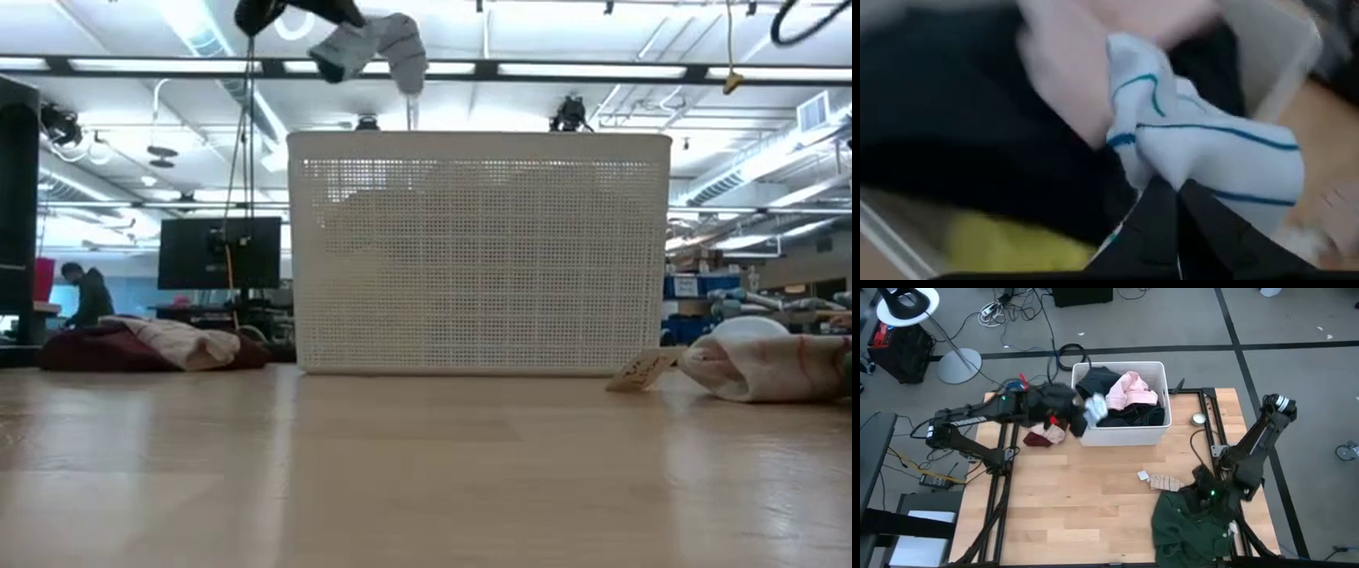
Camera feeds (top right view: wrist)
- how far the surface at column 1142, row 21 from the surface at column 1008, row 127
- 136 millimeters
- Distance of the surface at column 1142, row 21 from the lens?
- 296 millimeters
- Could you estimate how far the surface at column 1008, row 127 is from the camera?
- 248 millimeters
